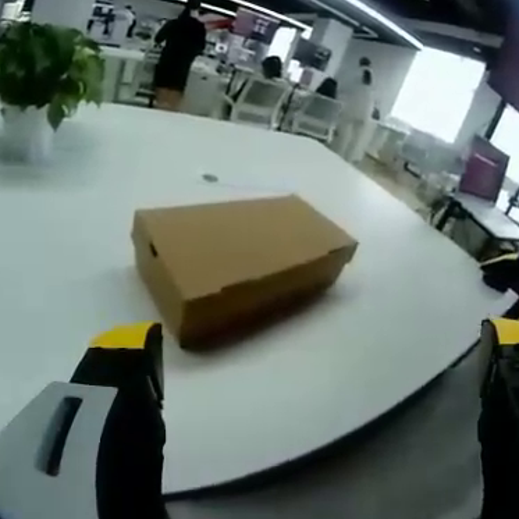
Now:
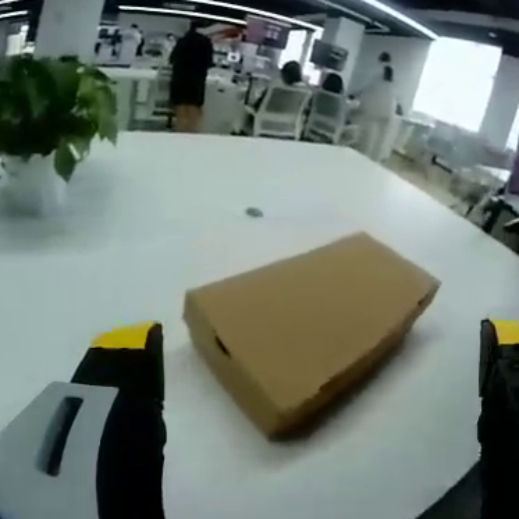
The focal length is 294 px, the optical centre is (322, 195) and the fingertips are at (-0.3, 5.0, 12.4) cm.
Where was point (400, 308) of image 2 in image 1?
[312, 252]
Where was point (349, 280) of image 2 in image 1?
[272, 224]
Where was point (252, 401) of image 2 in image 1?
[169, 303]
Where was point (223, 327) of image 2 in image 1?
[158, 237]
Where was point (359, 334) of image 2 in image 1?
[268, 261]
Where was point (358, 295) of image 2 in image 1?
[276, 235]
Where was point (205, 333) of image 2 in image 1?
[143, 242]
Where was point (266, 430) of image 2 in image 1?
[177, 332]
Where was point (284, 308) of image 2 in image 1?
[210, 232]
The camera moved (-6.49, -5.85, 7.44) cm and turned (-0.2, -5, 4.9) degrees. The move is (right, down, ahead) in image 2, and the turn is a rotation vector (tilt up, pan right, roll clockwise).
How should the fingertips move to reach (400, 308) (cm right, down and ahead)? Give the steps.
In image 1: (312, 252)
Lens distortion: too large to triangulate
Depth by eye ≈ 32.3 cm
Right of the camera ≈ 9.2 cm
Down from the camera ≈ 13.5 cm
From the fingertips = (right, down, depth) - fingertips = (9.2, 13.5, 32.3) - (-0.3, 5.0, 12.4) = (9.5, 8.5, 19.9) cm
Between the fingers? no
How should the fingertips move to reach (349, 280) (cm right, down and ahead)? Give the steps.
In image 1: (272, 224)
Lens distortion: small
Corrected for the turn = (272, 224) rotated by (0.2, 5, -4.9) degrees = (301, 226)
Parallax in y = 226 - 280 = -54 px
Pixels from centre = 226 - 195 = 31 px
Depth = (focal length * move down - pixels from centre * move ahead) / parallax = (294 * (-5.85) - 31 * 7.44) / (-54) = (-1719.9 - 230.64) / (-54) = -1950.54 / (-54) = 36.1 cm
Right of the camera ≈ 3.4 cm
Down from the camera ≈ 10.8 cm
From the fingertips = (right, down, depth) - fingertips = (3.4, 10.8, 36.1) - (-0.3, 5.0, 12.4) = (3.7, 5.8, 23.7) cm
Between the fingers? no
